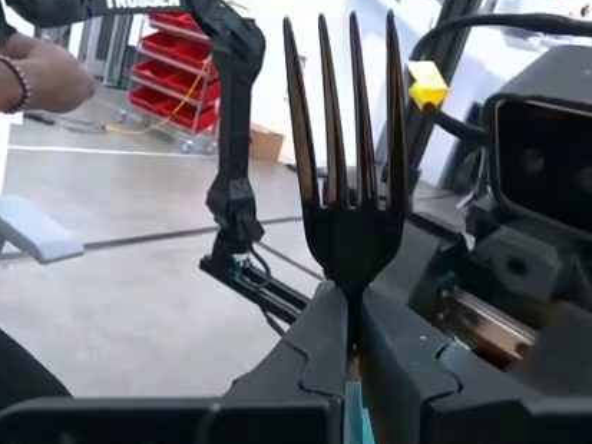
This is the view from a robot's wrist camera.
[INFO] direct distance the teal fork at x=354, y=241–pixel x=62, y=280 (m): 2.3
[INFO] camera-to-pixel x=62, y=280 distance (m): 2.1
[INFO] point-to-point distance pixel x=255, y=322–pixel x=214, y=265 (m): 1.5
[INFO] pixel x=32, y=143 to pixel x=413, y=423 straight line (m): 4.3
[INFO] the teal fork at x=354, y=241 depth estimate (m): 0.1
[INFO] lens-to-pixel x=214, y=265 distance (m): 0.8
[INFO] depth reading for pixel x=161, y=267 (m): 2.5
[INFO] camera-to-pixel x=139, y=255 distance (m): 2.6
